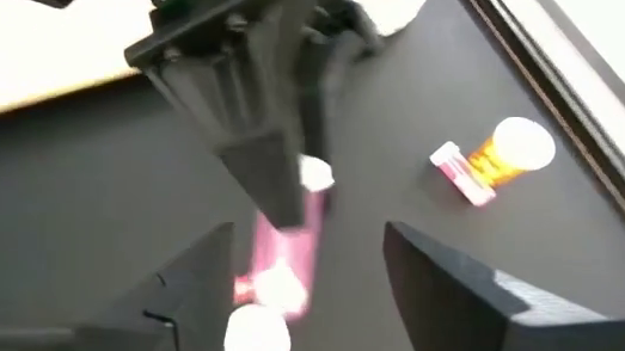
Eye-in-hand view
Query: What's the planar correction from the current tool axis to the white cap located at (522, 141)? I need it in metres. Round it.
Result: Shift 0.20 metres to the right and 0.03 metres down.
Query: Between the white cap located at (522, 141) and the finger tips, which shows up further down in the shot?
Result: The finger tips are further down in the shot.
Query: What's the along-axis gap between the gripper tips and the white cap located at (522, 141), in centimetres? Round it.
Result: 23 centimetres along the approach axis.
